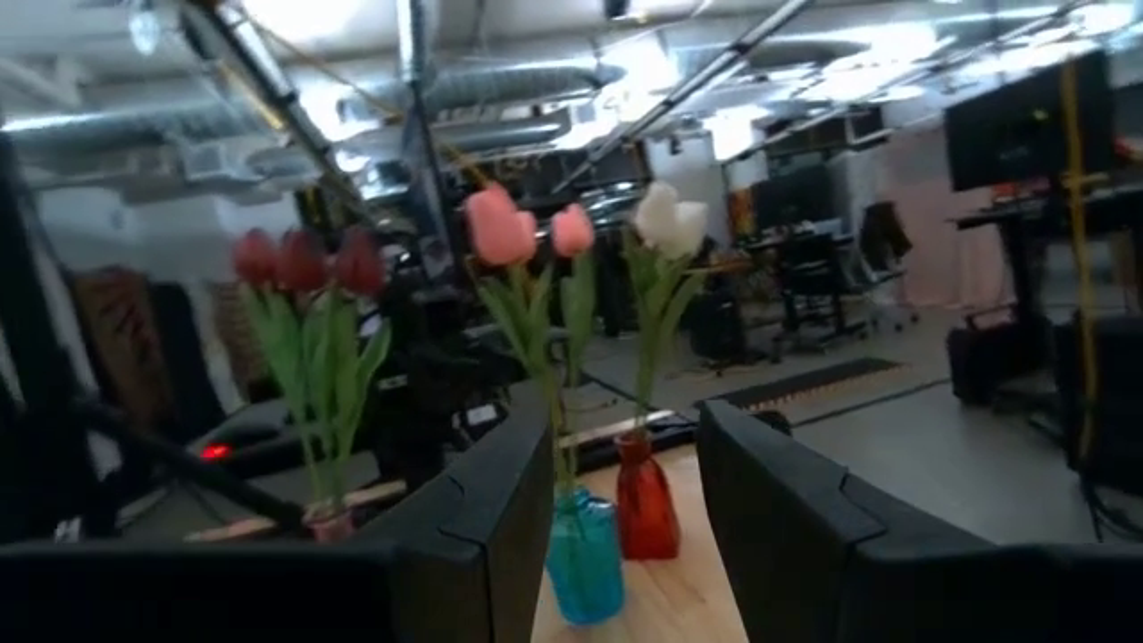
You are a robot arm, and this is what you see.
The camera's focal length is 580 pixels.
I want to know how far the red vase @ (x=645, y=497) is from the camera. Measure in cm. Approximately 52.1 centimeters.
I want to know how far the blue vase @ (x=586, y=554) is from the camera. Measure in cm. Approximately 44.0 centimeters.
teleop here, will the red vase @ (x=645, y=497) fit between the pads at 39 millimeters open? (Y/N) N
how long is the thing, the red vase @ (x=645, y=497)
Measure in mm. It measures roughly 116 millimeters.
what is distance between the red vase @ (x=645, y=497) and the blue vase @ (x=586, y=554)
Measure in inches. About 3.9 inches, straight-line.
